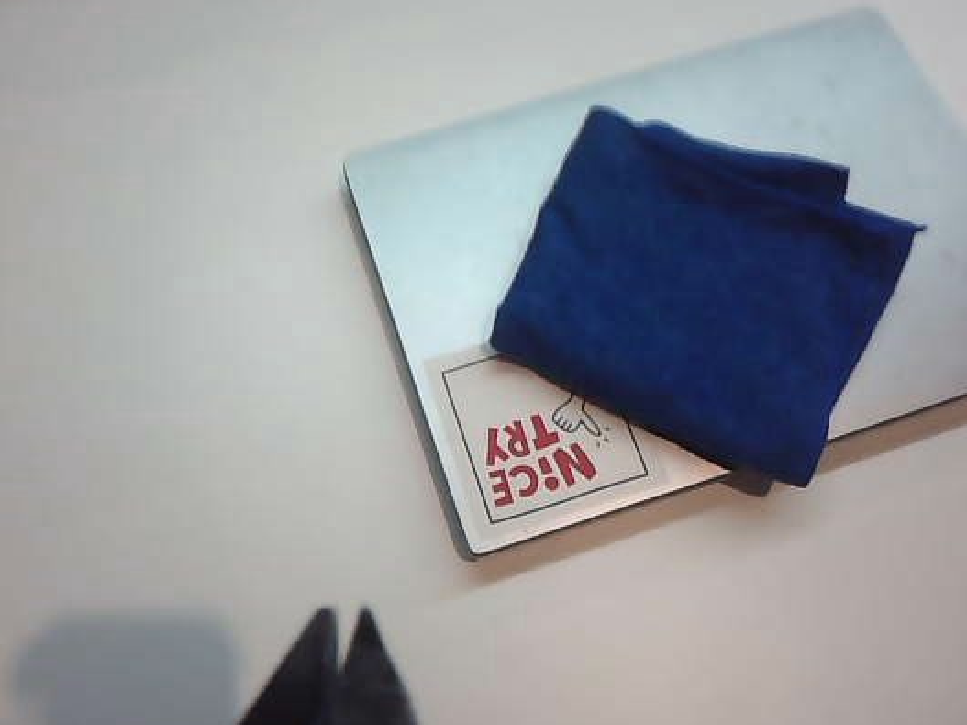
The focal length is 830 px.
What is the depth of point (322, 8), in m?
0.530
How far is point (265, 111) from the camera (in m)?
0.500
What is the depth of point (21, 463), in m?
0.418
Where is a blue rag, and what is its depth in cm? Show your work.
Location: (705, 287)
Edge pixels: (541, 209), (861, 351)
Size in pixels = sqrt((861 - 541)^2 + (351 - 209)^2) = 350 px
Physical size ≈ 16.2 cm
Distance from the camera = focal length * physical size / size in pixels = 830 * 16.2 / 350 = 38.4 cm
